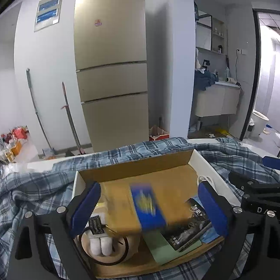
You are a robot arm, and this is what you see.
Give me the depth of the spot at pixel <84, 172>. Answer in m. About 0.224 meters.
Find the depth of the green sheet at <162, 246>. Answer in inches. About 5.2 inches.
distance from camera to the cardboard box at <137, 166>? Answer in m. About 0.245 meters.
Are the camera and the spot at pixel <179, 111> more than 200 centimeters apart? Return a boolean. False
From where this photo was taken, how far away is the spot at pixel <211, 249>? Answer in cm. About 11.9 centimeters.
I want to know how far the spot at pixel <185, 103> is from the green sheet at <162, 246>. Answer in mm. About 1254 millimeters.
